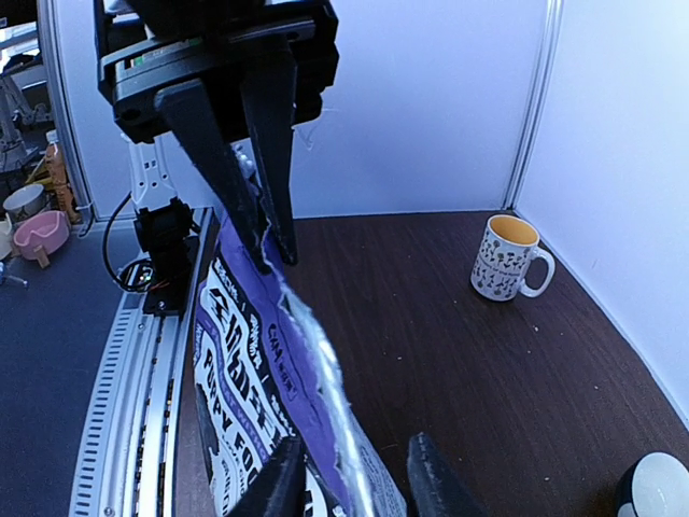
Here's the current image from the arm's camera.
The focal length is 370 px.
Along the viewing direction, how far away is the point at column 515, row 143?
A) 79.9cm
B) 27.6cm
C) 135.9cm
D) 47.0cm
A
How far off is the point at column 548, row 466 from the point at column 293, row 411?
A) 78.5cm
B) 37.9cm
B
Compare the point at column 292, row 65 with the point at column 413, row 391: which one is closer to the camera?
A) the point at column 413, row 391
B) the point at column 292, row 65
B
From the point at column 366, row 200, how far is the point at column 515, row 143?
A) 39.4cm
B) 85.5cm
A
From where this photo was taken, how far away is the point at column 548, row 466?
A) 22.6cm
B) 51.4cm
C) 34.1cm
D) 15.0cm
C
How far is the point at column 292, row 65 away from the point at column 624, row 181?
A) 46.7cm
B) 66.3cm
B
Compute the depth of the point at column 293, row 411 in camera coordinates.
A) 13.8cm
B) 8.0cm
A
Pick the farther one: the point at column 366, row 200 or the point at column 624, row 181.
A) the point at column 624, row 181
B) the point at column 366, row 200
B
